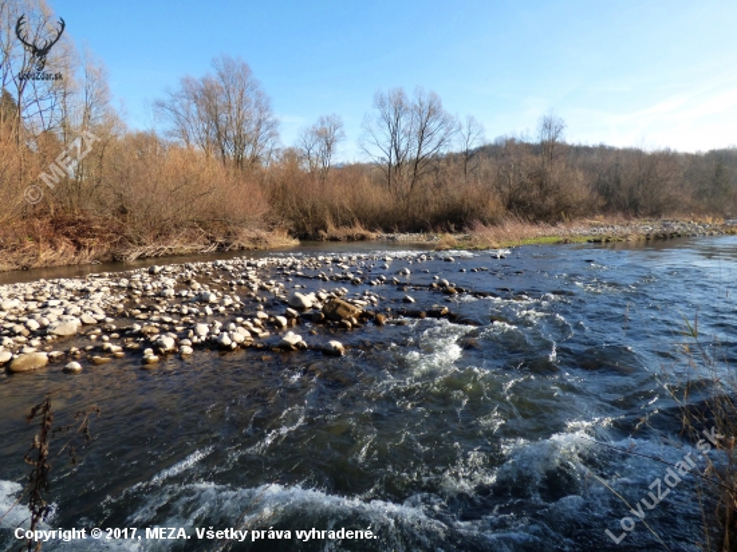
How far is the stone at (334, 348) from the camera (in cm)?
608.2
